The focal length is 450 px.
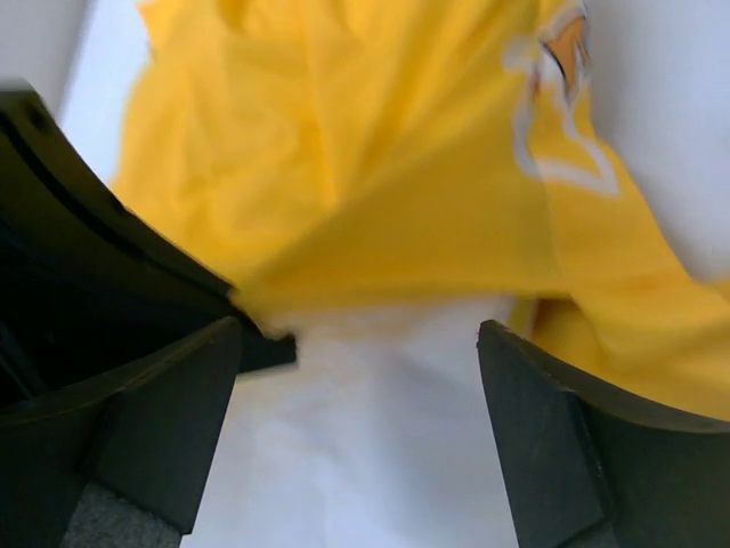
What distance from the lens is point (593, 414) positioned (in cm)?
7.3

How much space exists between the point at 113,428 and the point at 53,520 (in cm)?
1.5

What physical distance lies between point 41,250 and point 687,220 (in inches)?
10.72

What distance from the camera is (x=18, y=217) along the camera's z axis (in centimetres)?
11.3

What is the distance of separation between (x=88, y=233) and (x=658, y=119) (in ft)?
0.89

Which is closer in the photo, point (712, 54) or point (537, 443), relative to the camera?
point (537, 443)

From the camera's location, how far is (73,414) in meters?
0.07

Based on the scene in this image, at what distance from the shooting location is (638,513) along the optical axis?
0.06 meters

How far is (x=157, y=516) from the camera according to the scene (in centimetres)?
9.5

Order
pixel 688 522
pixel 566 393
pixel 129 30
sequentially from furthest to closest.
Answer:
pixel 129 30 → pixel 566 393 → pixel 688 522

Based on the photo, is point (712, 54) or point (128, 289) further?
point (712, 54)

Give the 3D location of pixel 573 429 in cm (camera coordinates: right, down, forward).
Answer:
(3.6, 2.7, 7.8)

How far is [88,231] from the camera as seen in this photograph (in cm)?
13.3

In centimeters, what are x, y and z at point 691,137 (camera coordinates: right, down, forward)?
(16.8, -7.2, 22.8)

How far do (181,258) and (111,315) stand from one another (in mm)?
30

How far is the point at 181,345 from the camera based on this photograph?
11.5 cm

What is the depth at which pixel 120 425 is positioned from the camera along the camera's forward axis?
0.08m
